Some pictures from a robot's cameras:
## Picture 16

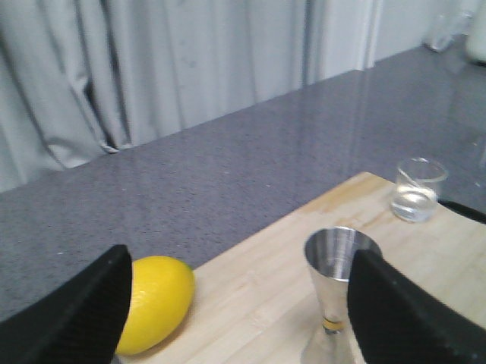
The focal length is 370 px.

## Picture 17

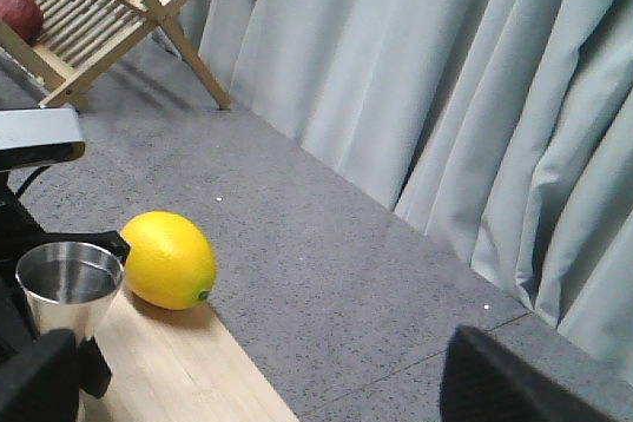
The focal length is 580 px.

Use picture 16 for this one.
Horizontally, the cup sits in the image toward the right.
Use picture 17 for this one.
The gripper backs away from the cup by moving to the right.
